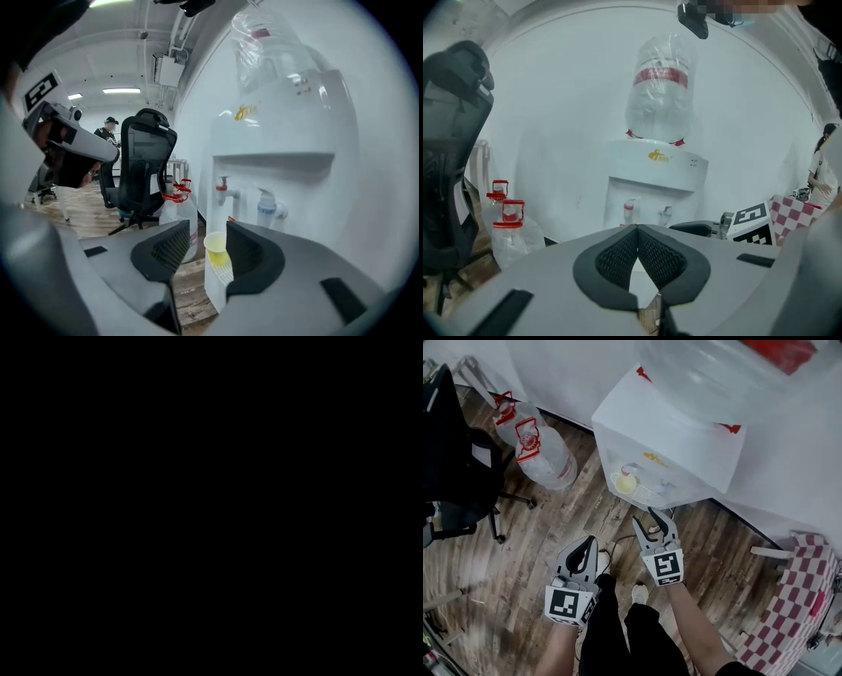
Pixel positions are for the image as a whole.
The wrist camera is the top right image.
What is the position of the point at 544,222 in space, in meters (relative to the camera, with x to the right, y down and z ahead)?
(-0.640, 0.386, 0.639)

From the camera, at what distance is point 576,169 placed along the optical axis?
58.6 centimetres

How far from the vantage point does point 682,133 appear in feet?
1.254

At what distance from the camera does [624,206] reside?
0.278m

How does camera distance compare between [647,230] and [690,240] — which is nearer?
[690,240]

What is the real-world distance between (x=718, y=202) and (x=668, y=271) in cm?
73.3

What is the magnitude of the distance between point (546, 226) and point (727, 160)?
4.196 feet

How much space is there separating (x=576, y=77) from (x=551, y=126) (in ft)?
1.091

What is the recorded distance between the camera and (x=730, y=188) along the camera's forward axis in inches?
21.97

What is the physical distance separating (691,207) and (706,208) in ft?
1.343

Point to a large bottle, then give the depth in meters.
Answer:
[659, 89], 0.302 meters

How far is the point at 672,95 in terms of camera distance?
0.305 m

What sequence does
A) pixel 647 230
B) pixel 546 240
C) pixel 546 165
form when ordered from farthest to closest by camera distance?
pixel 546 240, pixel 546 165, pixel 647 230

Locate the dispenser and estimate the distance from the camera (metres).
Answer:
(654,182), 0.279 metres

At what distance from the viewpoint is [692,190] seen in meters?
0.278

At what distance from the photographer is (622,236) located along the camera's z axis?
0.083m

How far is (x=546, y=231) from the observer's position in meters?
0.647

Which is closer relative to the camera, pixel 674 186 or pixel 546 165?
pixel 674 186

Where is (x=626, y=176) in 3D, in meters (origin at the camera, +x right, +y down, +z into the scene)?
(-0.015, 0.023, 0.282)
